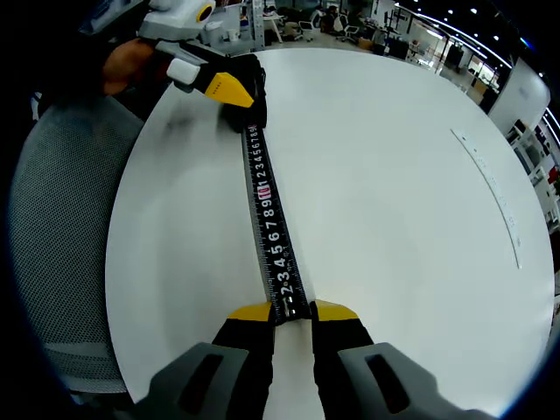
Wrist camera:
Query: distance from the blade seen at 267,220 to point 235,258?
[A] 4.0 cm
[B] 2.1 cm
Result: A
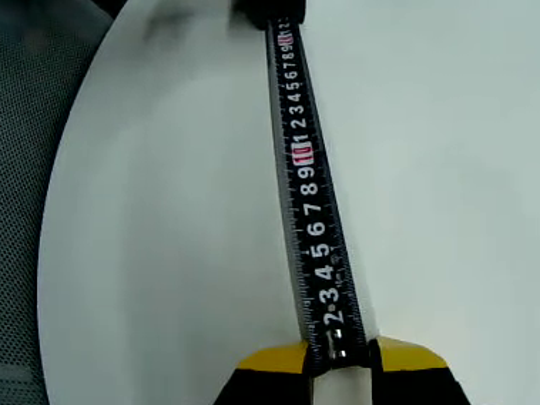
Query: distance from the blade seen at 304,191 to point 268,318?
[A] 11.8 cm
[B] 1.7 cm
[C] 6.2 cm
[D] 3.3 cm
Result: C
